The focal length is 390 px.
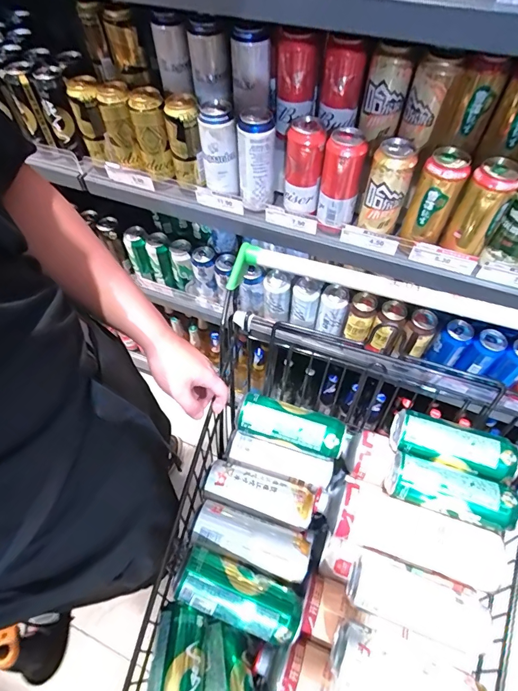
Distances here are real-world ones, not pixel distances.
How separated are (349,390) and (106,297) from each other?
81.1 centimetres

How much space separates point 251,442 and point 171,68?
0.69 meters

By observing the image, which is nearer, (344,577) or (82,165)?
(344,577)

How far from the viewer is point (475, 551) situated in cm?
52.0

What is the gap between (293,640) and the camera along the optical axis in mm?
484

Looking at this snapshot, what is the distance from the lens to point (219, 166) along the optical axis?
0.72 metres

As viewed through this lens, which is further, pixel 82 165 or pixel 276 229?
pixel 82 165

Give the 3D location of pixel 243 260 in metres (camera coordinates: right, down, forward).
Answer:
(-0.025, -0.140, 0.639)

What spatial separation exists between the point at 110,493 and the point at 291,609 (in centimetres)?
29.4

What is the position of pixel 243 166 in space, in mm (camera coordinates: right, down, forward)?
(-29, -330, 710)

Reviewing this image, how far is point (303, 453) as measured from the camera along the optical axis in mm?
606

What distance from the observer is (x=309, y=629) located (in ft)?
1.69

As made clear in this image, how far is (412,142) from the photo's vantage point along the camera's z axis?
619 millimetres

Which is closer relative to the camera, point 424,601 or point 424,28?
point 424,28

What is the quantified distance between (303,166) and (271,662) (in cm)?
74.5

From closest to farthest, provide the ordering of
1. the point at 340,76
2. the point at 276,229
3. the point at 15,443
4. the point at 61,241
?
the point at 15,443 → the point at 61,241 → the point at 340,76 → the point at 276,229

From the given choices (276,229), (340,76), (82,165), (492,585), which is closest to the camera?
(492,585)

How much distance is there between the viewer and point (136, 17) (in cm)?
70.8

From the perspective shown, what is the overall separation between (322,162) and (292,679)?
74.8 cm

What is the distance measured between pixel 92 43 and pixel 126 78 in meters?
0.08

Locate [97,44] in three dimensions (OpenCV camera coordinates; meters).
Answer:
(-0.305, -0.569, 0.728)

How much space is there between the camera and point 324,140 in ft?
2.06

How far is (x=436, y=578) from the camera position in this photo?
0.52 metres
